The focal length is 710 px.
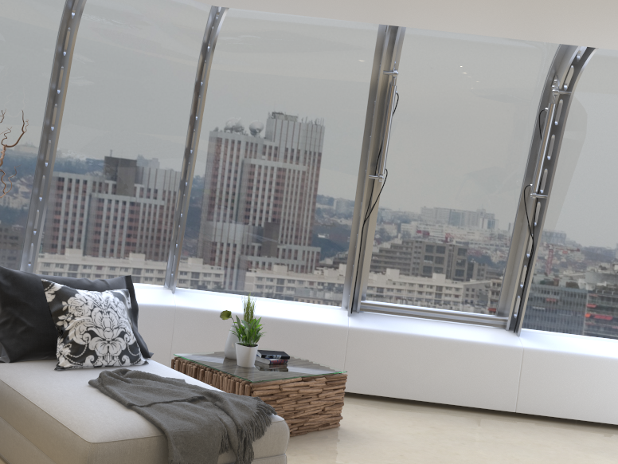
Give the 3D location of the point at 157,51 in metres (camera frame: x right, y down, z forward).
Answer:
(-1.26, -1.50, 5.92)

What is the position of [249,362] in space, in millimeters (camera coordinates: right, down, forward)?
(-420, 921, 4972)

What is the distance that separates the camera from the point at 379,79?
18.9 feet

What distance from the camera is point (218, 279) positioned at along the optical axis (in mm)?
6711

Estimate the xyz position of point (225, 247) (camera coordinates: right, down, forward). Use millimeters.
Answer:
(-780, 146, 6617)

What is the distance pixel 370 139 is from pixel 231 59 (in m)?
1.38

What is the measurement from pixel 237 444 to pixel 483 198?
12.2 ft

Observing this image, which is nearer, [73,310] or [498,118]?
[73,310]

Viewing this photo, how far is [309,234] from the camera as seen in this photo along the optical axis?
653 cm

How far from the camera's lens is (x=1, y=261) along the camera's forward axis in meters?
5.95

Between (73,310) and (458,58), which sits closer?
(73,310)

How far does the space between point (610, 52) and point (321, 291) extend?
3.21m

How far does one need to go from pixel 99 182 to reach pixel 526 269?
3890 millimetres

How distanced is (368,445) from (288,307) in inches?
73.3

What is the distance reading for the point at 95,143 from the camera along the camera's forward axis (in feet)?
19.6

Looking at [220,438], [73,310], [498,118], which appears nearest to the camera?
[220,438]

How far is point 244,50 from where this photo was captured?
6056 mm

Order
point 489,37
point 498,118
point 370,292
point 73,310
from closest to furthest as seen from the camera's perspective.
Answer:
1. point 73,310
2. point 489,37
3. point 498,118
4. point 370,292

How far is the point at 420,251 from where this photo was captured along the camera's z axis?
6.53m

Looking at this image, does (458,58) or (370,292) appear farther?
(370,292)

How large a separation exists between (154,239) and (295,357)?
1870 mm

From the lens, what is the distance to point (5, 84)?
18.0 feet

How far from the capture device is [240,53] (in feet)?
19.9
